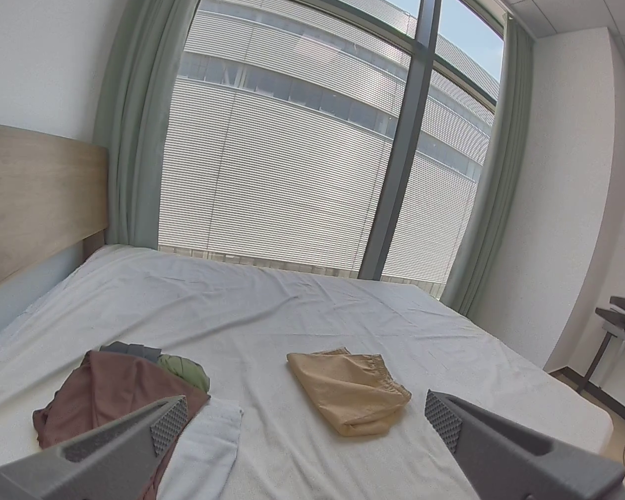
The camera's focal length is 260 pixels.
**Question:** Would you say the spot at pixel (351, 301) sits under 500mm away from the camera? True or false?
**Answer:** False.

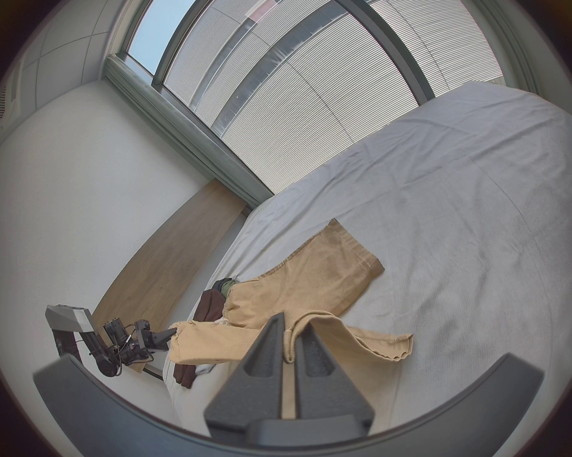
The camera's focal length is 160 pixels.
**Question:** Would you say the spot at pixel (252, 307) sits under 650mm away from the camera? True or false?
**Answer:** True.

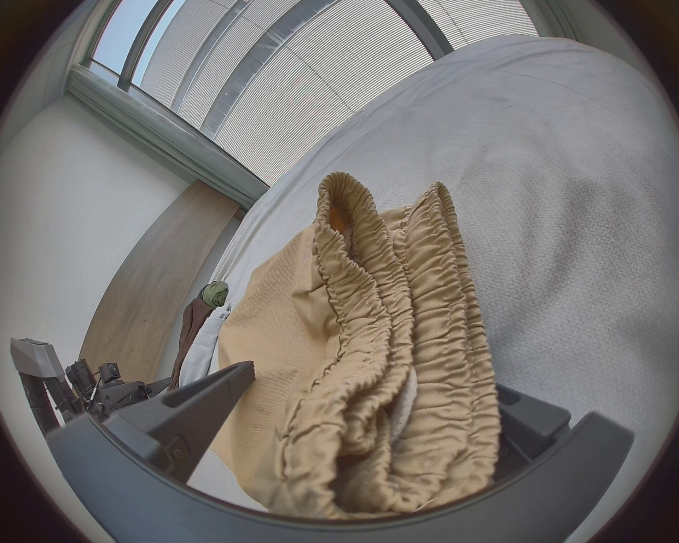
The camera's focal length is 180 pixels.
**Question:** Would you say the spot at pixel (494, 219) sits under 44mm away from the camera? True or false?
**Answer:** False.

